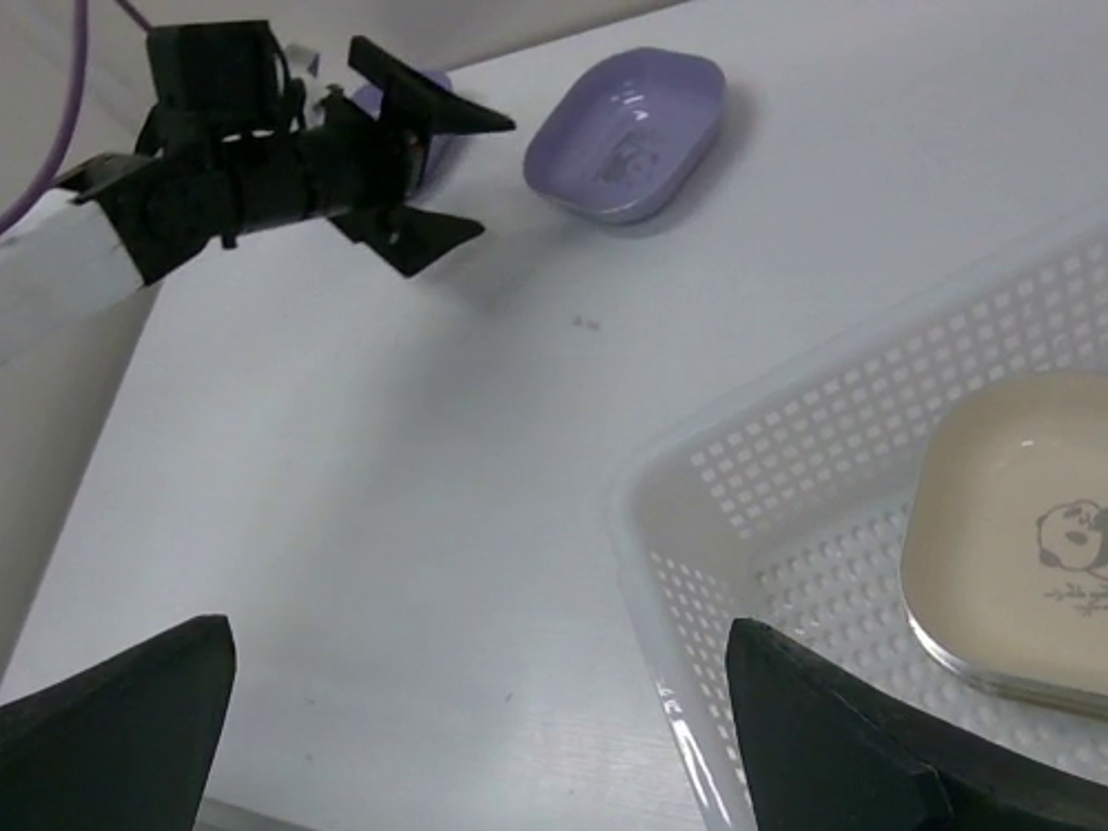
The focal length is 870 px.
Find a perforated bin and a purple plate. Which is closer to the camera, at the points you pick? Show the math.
Perforated bin: pixel (767, 508), depth ≈ 47.4 cm
Purple plate: pixel (634, 122), depth ≈ 68.2 cm
Depths: 47.4 < 68.2
Closer to the camera: perforated bin
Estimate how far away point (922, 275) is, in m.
0.518
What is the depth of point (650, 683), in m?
0.506
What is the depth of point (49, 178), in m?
0.522
